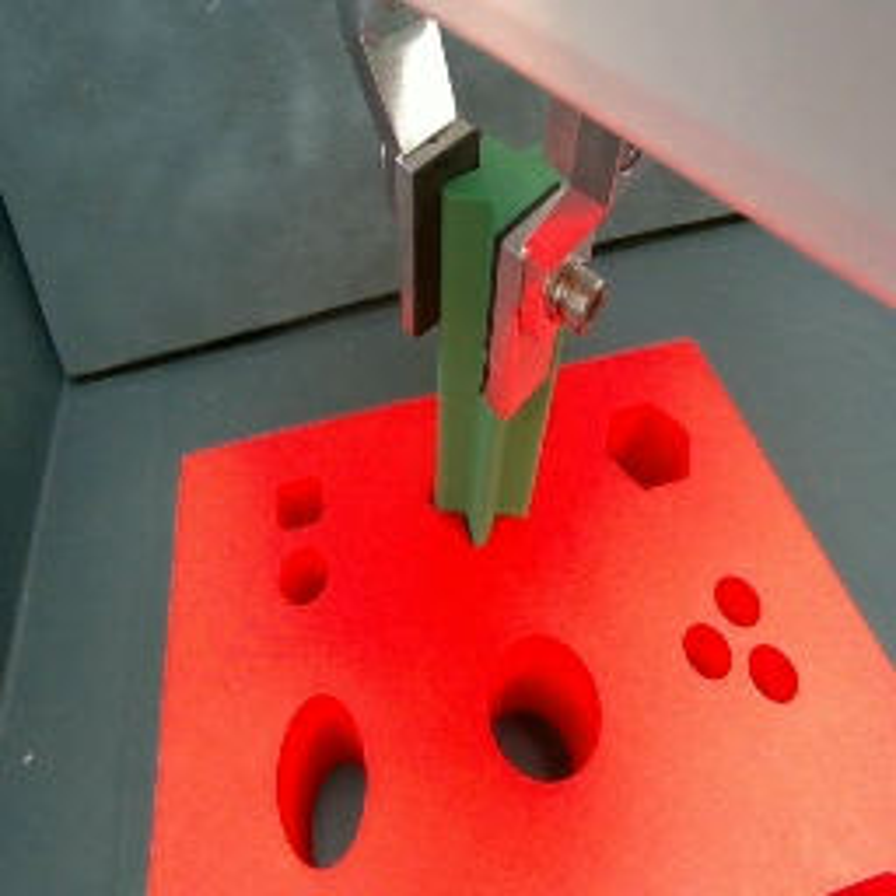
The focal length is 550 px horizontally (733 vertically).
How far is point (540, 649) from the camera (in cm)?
18.9
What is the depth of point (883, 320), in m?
0.336
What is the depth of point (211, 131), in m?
0.317
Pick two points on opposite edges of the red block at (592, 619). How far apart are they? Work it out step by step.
Real span ≈ 23.6 cm
Edge pixels: (173, 619), (859, 619)
Span in pixels = 859 - 173 = 686 px
